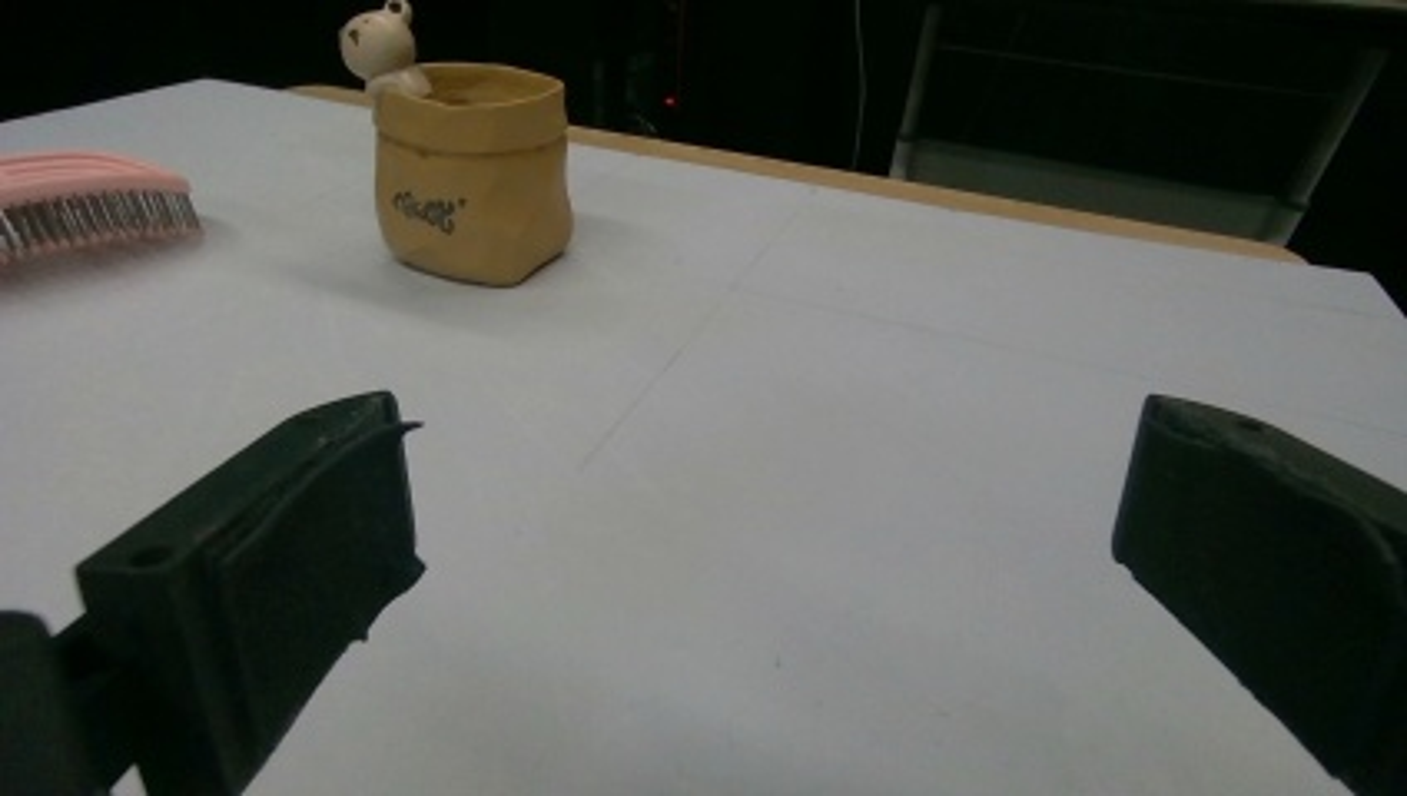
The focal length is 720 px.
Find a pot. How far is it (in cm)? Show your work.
Pixel: (472, 177)
Opposite edges: (375, 178), (564, 172)
Size in the image = sqrt((564 - 375)**2 + (178 - 172)**2) = 189 px
Physical size ~ 7.8 cm
Distance from the camera = focal length * physical size / size in the image = 720 * 7.8 / 189 = 29.7 cm
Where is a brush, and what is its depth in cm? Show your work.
Pixel: (91, 190)
Opposite edges: (83, 154), (100, 248)
Size in the image = sqrt((100 - 83)**2 + (248 - 154)**2) = 96 px
Physical size ~ 4.2 cm
Distance from the camera = focal length * physical size / size in the image = 720 * 4.2 / 96 = 31.5 cm
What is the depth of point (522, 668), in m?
0.164
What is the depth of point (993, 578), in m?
0.192
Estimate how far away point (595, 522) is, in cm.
20.2
